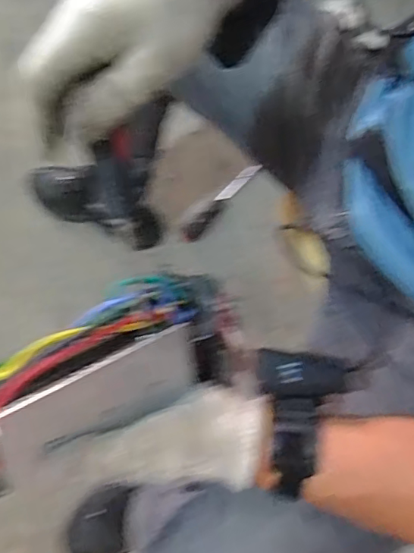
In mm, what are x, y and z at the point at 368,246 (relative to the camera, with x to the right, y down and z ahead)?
(139, -26, 451)

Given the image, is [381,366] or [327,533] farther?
[381,366]

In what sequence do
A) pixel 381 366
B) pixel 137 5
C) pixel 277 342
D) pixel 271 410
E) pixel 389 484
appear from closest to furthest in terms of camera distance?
pixel 137 5 → pixel 389 484 → pixel 271 410 → pixel 381 366 → pixel 277 342

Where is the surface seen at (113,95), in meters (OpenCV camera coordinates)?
(-0.056, -0.107, 0.301)

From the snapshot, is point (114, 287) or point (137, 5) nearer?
point (137, 5)

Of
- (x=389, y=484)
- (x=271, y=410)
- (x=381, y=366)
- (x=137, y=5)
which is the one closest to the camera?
(x=137, y=5)

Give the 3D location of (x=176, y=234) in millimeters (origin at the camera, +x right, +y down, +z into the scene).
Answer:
(-59, -80, 989)

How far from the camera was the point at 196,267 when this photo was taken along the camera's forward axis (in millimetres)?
994

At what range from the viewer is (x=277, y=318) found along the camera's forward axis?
0.983 metres

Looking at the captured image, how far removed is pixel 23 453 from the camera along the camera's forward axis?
35.0cm

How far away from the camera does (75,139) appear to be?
30.7 centimetres

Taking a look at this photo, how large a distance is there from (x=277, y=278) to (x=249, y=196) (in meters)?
0.169

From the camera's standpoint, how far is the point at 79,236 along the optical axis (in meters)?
0.980

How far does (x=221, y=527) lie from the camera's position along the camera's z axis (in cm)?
40.0

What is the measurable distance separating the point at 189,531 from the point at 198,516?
11mm

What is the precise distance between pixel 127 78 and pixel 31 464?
25.5cm

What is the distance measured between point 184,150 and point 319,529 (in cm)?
71.6

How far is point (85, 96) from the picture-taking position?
0.982 feet

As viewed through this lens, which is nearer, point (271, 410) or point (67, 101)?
point (67, 101)

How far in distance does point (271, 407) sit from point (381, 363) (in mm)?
107

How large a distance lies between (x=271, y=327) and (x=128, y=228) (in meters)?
0.324

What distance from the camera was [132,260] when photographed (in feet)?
3.231

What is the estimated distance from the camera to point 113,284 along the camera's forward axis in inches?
38.69
